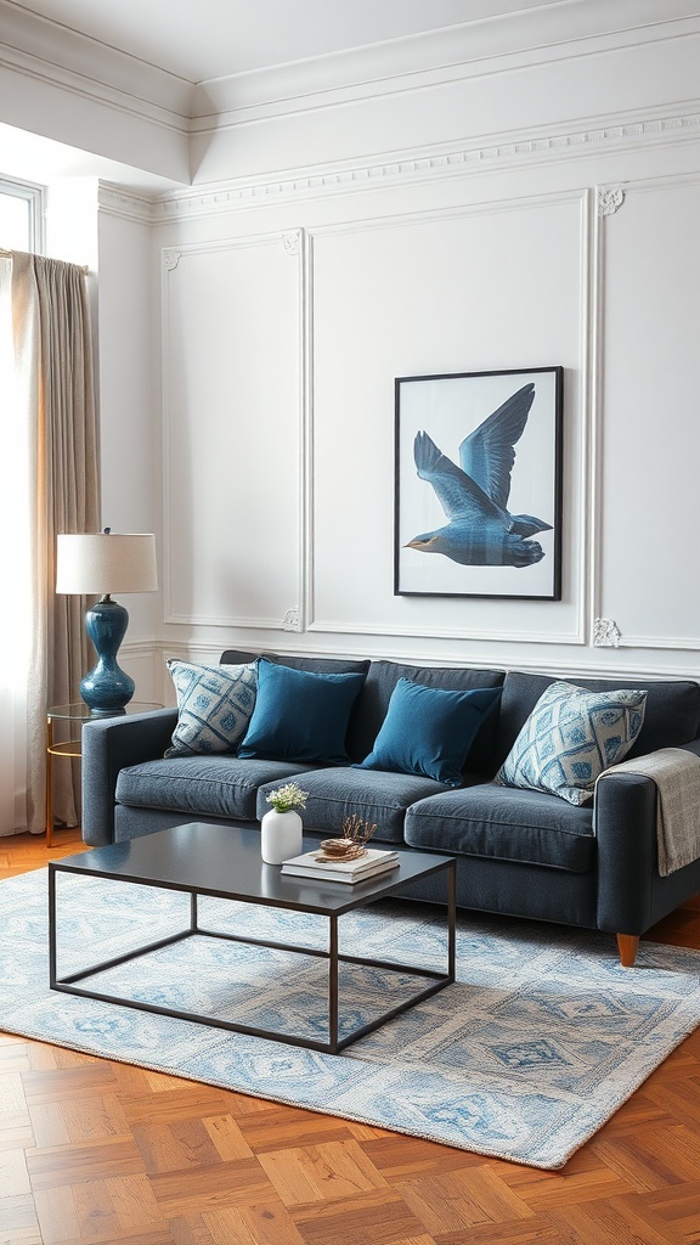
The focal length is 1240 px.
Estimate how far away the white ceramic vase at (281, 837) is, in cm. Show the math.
Opposite edges: (274, 809), (274, 866)
Physical size ≈ 16.8 cm
Apparent size = 866 − 809 = 57 px
Distance = focal length × physical size / apparent size = 1240 × 16.8 / 57 = 365.5 cm
